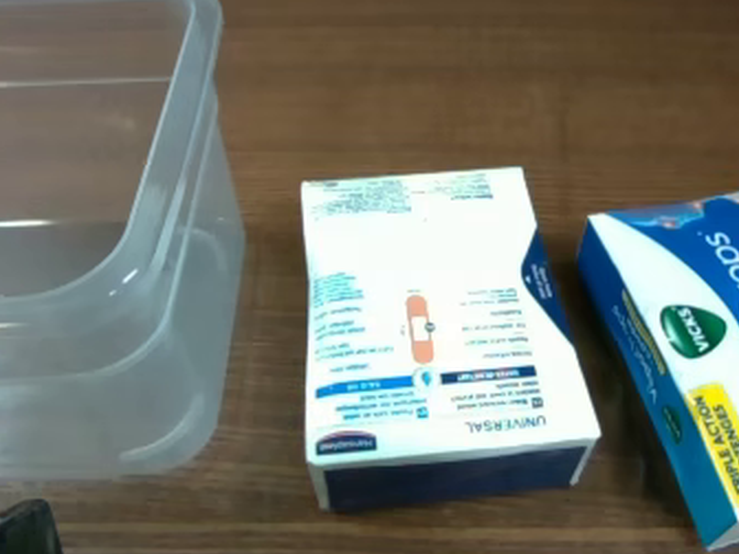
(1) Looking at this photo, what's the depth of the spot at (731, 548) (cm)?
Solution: Roughly 20.0 cm from the viewpoint.
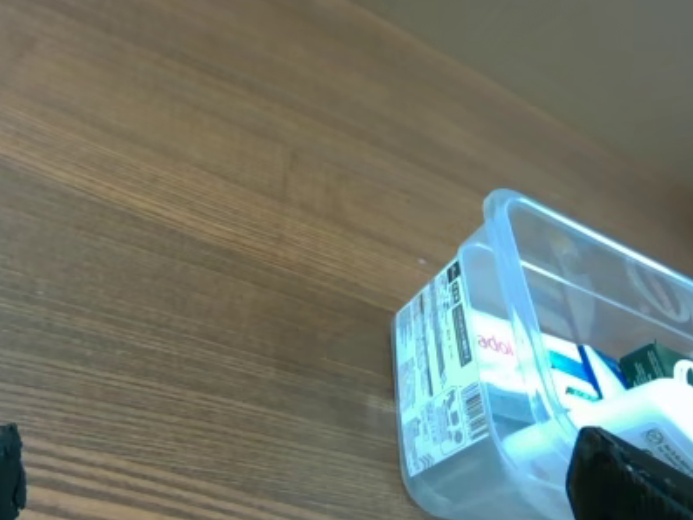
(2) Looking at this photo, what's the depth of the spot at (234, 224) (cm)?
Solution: Roughly 30.6 cm from the viewpoint.
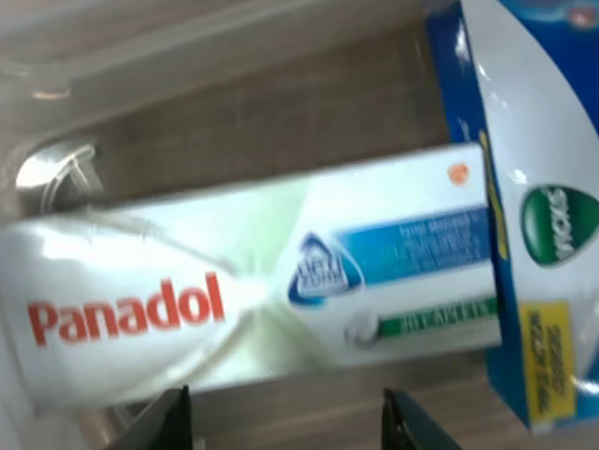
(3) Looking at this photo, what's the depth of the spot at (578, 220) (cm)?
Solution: Roughly 11.9 cm from the viewpoint.
